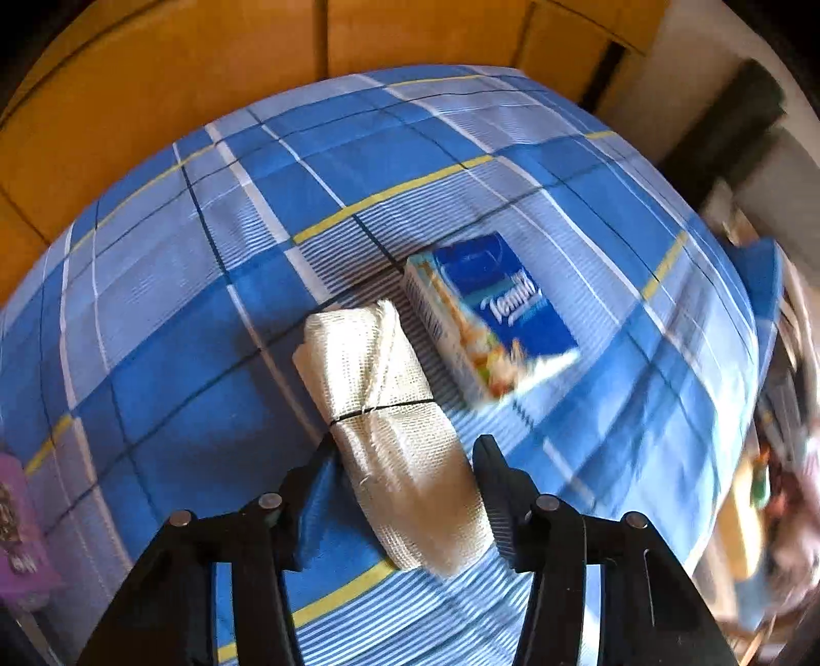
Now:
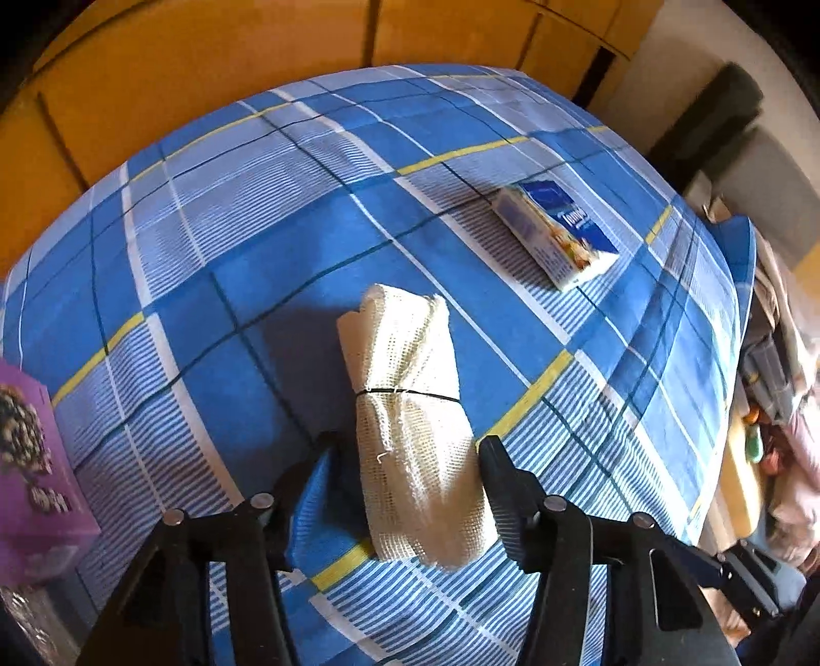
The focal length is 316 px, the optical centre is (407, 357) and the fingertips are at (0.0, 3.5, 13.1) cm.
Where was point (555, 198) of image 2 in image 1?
[489, 268]
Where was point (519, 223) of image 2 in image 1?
[426, 316]
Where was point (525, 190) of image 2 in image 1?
[438, 263]
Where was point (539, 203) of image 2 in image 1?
[456, 284]
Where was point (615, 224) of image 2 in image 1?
[601, 278]
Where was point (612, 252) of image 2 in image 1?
[567, 350]
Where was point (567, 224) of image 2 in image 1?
[494, 317]
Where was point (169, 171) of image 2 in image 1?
[95, 246]
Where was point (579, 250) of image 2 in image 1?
[501, 365]
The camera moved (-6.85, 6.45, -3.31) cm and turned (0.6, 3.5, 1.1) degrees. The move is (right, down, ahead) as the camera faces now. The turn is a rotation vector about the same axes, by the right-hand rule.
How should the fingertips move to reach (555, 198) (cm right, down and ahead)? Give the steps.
In image 1: (489, 268)
Lens distortion: too large to triangulate
Depth by eye ≈ 16.8 cm
Right of the camera ≈ 9.6 cm
Down from the camera ≈ -10.3 cm
Offset = (right, down, depth) - fingertips = (9.6, -10.3, 16.8) - (0.0, 3.5, 13.1) = (9.6, -13.8, 3.7) cm
Between the fingers? no
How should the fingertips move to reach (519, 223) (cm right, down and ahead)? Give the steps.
In image 1: (426, 316)
Lens distortion: too large to triangulate
Depth by eye ≈ 17.1 cm
Right of the camera ≈ 6.8 cm
Down from the camera ≈ -8.2 cm
Offset = (right, down, depth) - fingertips = (6.8, -8.2, 17.1) - (0.0, 3.5, 13.1) = (6.8, -11.7, 4.0) cm
Between the fingers? no
